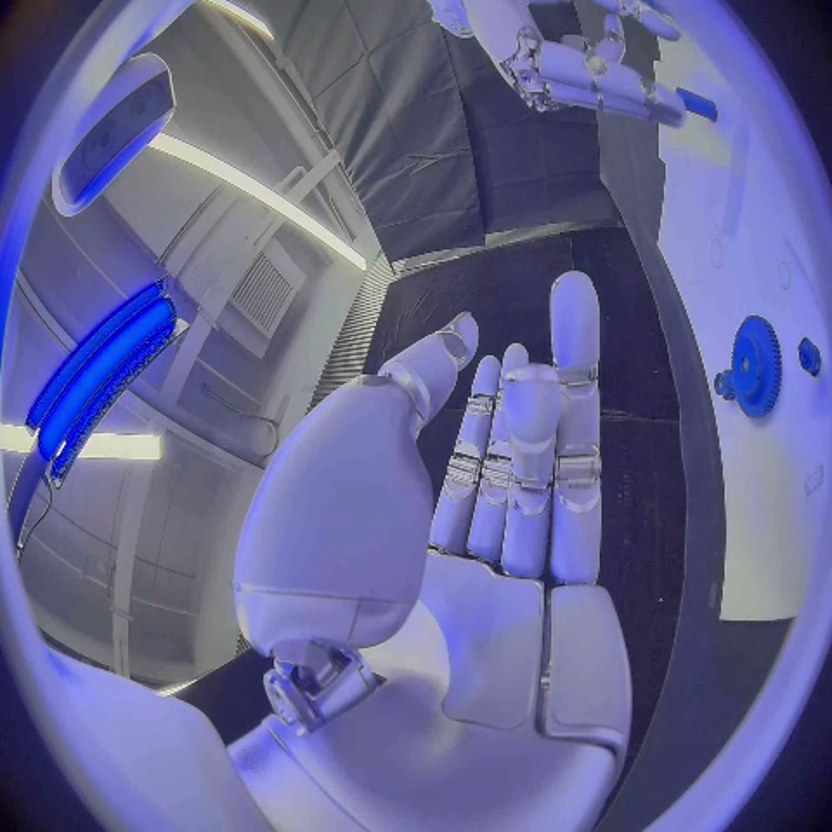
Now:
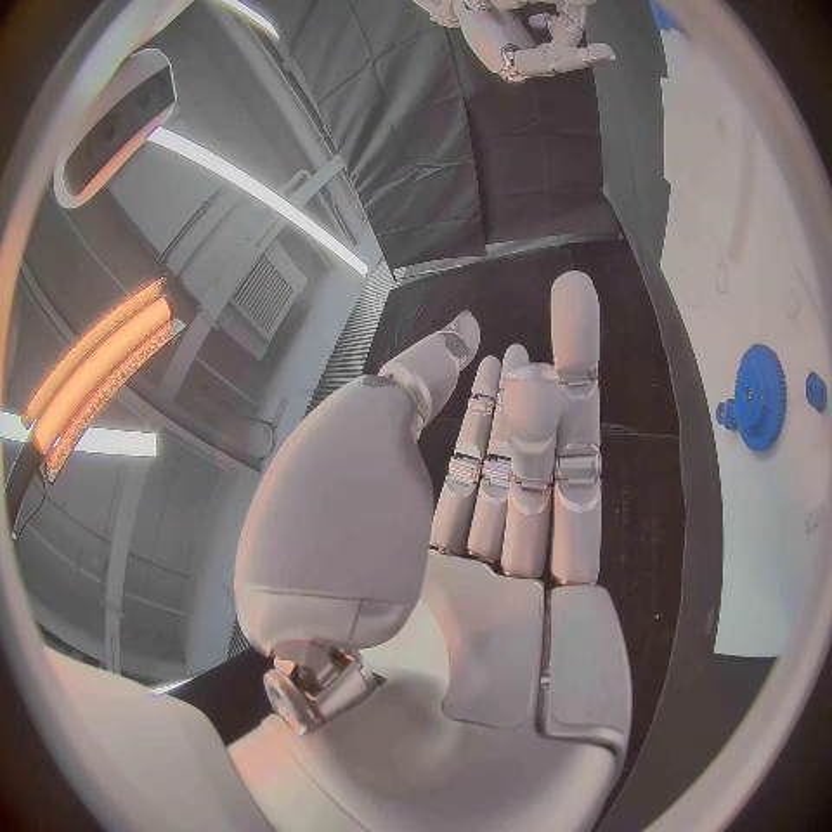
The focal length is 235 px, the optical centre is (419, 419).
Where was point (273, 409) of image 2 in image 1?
[275, 407]
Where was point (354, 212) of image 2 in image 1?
[351, 206]
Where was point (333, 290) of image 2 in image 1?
[332, 285]
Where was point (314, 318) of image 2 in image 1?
[314, 314]
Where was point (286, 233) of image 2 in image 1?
[284, 230]
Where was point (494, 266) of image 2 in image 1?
[494, 255]
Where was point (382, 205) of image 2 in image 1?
[379, 198]
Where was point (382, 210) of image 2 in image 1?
[380, 204]
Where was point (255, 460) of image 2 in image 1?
[259, 458]
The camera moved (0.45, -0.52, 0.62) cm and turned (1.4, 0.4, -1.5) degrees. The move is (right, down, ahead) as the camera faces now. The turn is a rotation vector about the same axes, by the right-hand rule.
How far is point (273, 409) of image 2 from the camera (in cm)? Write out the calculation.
In image 1: (275, 407)
Lens distortion: too large to triangulate
Estimated depth ≈ 149.7 cm
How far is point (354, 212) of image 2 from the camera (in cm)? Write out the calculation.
In image 1: (351, 206)
Lens distortion: too large to triangulate
Estimated depth ≈ 215.6 cm
